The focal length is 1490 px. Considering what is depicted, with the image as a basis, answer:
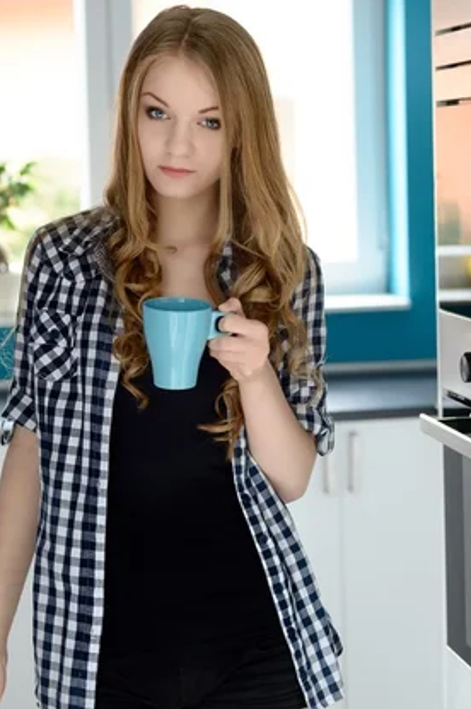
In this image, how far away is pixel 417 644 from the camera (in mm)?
3391

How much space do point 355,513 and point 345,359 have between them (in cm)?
72

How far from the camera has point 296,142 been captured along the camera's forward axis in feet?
13.2

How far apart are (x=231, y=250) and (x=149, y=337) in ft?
1.01

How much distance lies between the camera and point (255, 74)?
177 centimetres

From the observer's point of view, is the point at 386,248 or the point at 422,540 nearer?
the point at 422,540

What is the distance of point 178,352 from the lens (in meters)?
1.57

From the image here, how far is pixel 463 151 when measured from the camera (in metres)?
2.01

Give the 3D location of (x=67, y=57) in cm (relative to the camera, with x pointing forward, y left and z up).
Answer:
(389, 44, 78)

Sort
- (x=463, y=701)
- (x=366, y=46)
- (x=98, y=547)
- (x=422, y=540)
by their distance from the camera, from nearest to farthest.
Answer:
(x=98, y=547) < (x=463, y=701) < (x=422, y=540) < (x=366, y=46)

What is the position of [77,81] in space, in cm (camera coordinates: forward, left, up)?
(390, 42, 72)

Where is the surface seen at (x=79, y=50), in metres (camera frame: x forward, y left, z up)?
(3.88, 0.41, 0.80)

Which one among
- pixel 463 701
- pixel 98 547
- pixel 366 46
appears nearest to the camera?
pixel 98 547

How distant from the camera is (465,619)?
7.10 ft

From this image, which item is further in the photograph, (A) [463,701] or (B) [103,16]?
(B) [103,16]

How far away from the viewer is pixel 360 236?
4.01m

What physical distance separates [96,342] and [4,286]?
2.07 meters

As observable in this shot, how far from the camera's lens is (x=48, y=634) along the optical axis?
5.83 ft

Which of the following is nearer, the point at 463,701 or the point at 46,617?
the point at 46,617

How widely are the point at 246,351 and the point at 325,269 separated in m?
2.39

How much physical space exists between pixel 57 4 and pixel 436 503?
1.64 m

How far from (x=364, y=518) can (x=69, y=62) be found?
146cm

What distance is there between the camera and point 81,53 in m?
3.87
